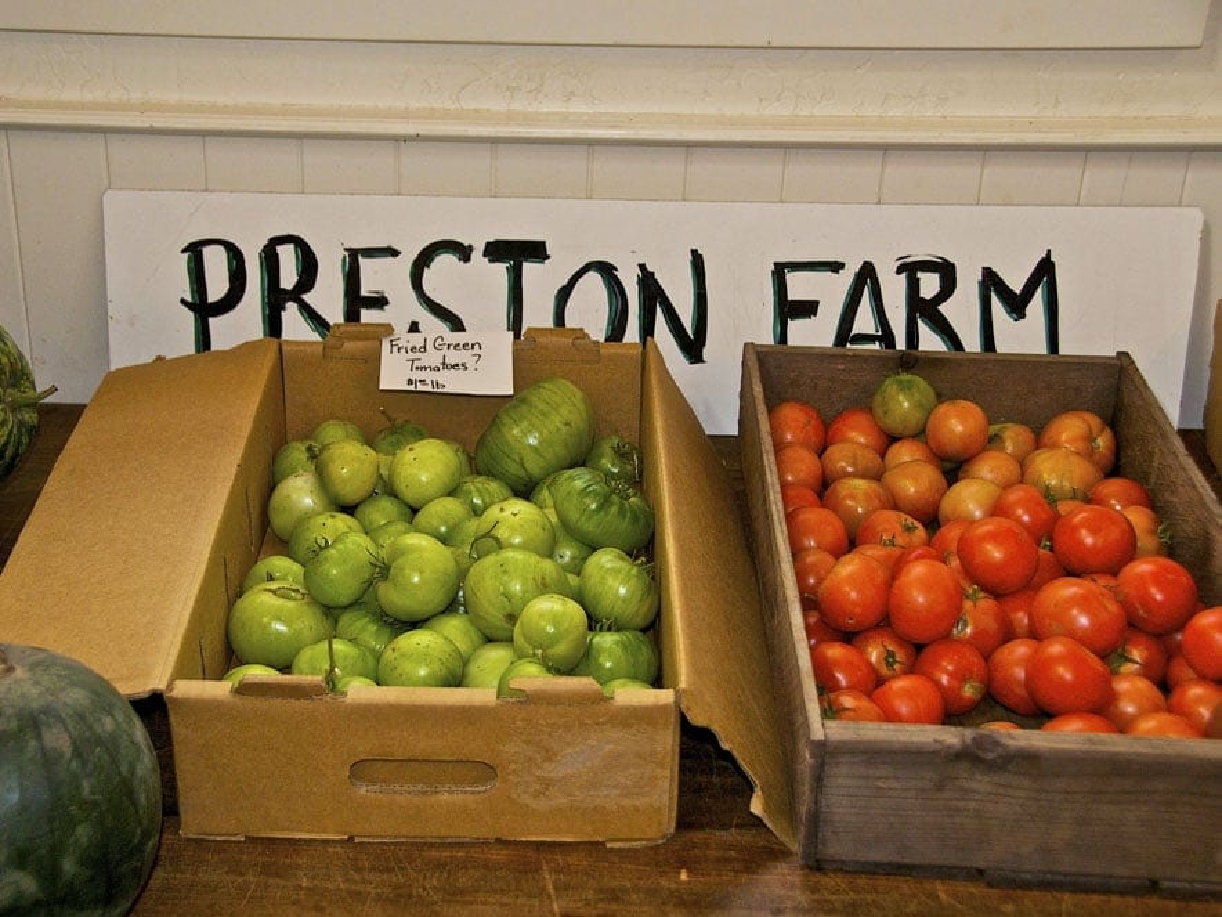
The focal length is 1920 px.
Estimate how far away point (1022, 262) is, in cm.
169.5
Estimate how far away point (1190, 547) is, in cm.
140.3
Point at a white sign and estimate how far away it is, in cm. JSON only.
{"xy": [668, 274], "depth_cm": 169.5}
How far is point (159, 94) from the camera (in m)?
1.667
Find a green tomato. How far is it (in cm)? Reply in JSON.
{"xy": [537, 434], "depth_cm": 149.2}
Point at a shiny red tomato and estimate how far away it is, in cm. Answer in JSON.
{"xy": [1078, 614], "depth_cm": 129.6}
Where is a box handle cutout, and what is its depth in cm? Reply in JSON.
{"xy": [422, 776], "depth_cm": 118.9}
